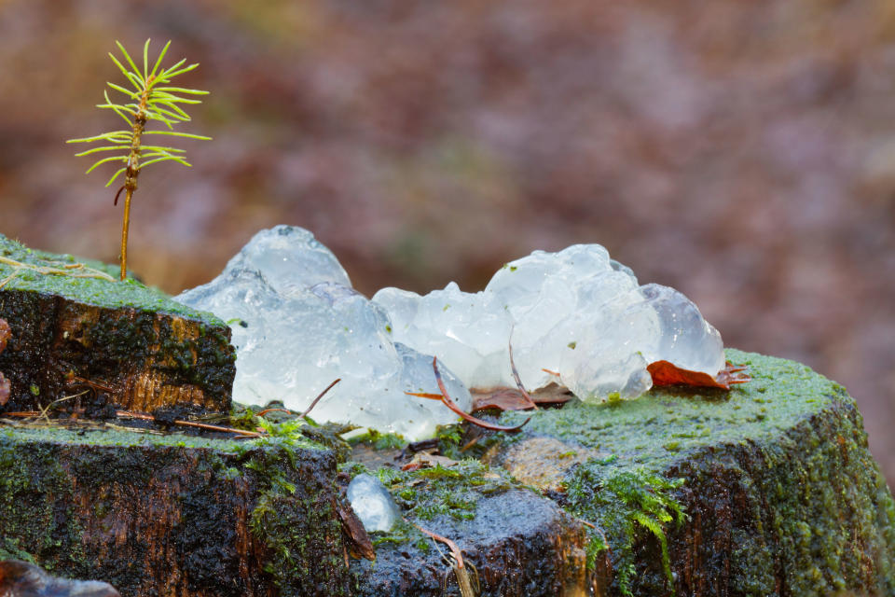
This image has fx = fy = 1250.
[request] In the real world, how wide is the pine seedling @ (137, 118), in cm? Just the number.
[reply] 2.3
[request] What length does the small twig @ (187, 423) have, in cm? Just the number.
[reply] 2.6
[request] Estimate how far from the lens the red leaf fragment @ (695, 377) is. Use cm. Just the number.
[reply] 27.3
